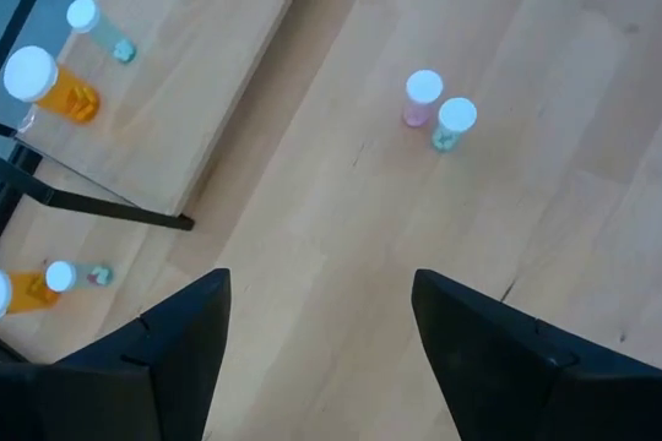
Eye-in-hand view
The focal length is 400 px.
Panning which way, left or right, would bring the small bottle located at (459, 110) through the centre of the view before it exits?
right
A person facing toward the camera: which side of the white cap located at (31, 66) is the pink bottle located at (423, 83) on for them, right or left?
left
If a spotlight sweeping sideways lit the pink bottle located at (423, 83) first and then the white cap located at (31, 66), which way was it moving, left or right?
left
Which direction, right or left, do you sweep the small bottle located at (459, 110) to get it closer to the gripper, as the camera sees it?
left
